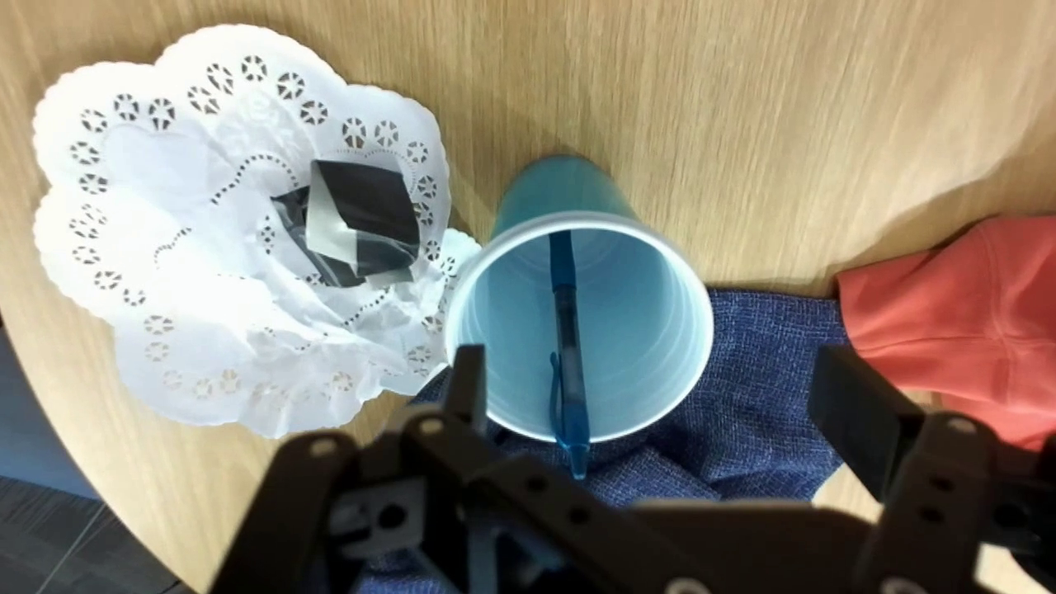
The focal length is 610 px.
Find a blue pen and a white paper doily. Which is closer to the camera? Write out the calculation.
Blue pen: pixel (568, 338), depth ≈ 26.0 cm
White paper doily: pixel (207, 331), depth ≈ 32.4 cm
Compare the depths: 26.0 < 32.4
Closer: blue pen
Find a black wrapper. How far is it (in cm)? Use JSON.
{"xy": [367, 215], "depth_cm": 28.0}
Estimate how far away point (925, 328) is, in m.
0.345
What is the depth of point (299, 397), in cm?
32.9
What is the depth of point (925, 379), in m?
0.351
